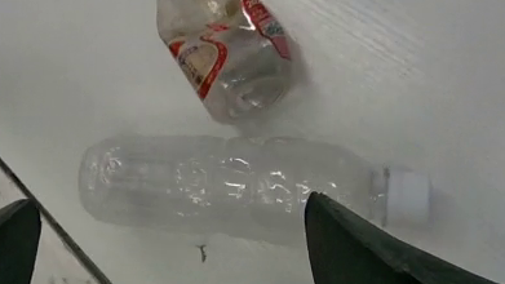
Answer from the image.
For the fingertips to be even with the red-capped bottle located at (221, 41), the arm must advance 0.156 metres.
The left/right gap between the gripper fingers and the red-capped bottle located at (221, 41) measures 0.025 metres to the right.
